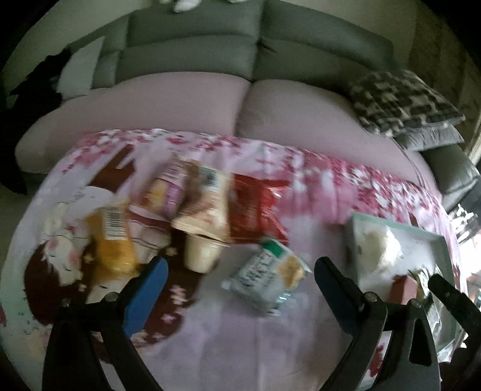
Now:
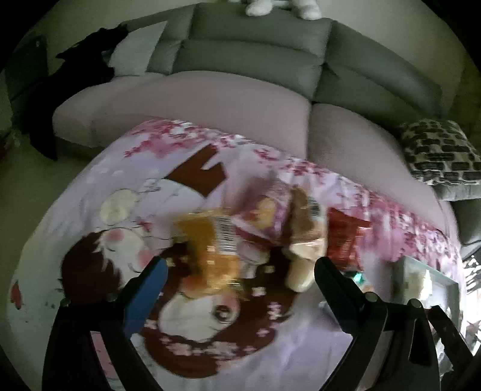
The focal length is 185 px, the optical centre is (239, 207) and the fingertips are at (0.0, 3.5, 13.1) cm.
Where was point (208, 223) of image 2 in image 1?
[99, 214]
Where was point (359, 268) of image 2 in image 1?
[280, 237]
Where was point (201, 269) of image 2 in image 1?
[100, 257]
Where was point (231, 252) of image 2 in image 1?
[118, 237]
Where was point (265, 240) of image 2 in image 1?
[163, 222]
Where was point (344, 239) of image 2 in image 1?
[246, 205]
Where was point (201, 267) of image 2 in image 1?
[100, 256]
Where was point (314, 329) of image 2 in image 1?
[230, 315]
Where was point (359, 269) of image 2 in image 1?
[279, 239]
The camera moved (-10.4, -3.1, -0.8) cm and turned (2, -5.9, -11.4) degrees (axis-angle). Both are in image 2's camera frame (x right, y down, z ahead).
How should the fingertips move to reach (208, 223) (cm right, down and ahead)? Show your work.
Match in image 1: (99, 214)
Lens distortion: too large to triangulate
Depth by eye ≈ 18.4 cm
Right of the camera ≈ -3.2 cm
Down from the camera ≈ 1.7 cm
From the fingertips = (right, down, depth) − fingertips = (-3.2, 1.7, 18.4) − (0.0, 3.5, 13.1) = (-3.2, -1.8, 5.3) cm
Is that point where the fingertips would close? no
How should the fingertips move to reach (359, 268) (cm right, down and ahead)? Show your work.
Match in image 1: (280, 237)
Lens distortion: too large to triangulate
Depth by eye ≈ 20.2 cm
Right of the camera ≈ 16.1 cm
Down from the camera ≈ 8.2 cm
From the fingertips = (right, down, depth) − fingertips = (16.1, 8.2, 20.2) − (0.0, 3.5, 13.1) = (16.1, 4.7, 7.1) cm
Is that point where the fingertips would close? no
